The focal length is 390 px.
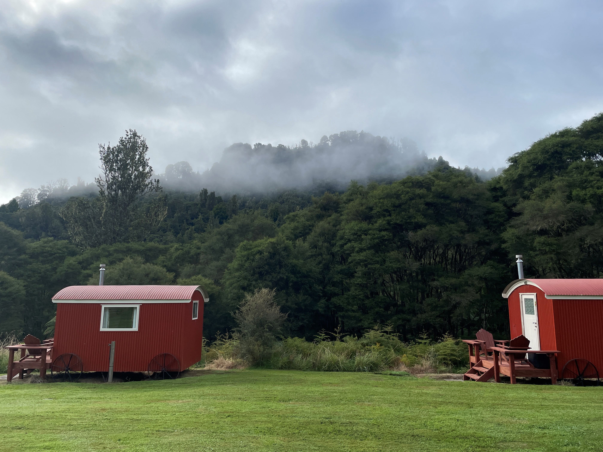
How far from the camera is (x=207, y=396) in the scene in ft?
26.9

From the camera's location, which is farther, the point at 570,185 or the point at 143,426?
the point at 570,185

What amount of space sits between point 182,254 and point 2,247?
16.4 meters

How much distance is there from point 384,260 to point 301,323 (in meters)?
8.06

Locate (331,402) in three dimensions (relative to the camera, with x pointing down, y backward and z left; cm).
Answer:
(333, -744, -57)

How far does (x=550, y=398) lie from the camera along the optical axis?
7836mm

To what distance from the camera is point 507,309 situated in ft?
91.8

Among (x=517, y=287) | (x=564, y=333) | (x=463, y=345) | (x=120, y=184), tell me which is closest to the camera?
(x=564, y=333)

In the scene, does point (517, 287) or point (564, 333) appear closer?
point (564, 333)

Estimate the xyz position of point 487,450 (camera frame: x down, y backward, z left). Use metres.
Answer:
(2.75, -4.82, -2.28)

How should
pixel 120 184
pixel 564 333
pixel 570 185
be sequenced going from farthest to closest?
pixel 120 184
pixel 570 185
pixel 564 333

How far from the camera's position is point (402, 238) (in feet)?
105

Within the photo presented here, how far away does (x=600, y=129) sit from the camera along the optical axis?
2755 centimetres

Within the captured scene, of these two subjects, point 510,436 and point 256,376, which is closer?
point 510,436

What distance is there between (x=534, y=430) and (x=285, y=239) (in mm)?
26554

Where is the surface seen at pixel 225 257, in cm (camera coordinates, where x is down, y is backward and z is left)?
(301, -3825, 741)

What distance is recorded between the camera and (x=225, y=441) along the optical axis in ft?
17.0

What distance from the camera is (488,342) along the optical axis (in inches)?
460

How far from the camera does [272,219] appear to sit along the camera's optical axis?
56.7 meters

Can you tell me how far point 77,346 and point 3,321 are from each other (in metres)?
26.4

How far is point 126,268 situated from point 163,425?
27554 mm

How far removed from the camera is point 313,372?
41.0ft

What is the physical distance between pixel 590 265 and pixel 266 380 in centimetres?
2299
